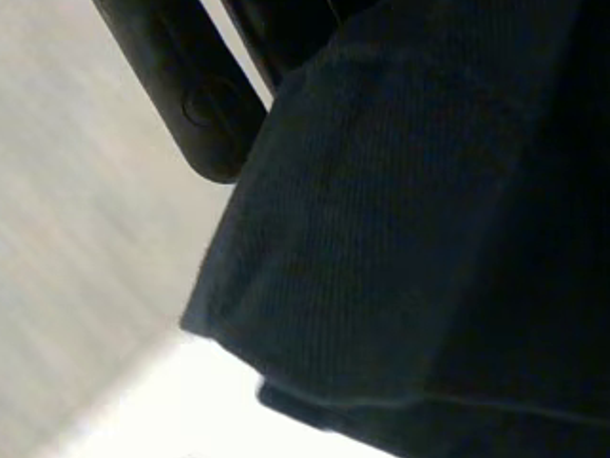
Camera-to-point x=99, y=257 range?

544mm

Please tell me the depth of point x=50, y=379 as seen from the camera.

549mm

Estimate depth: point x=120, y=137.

532mm

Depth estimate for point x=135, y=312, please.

555mm

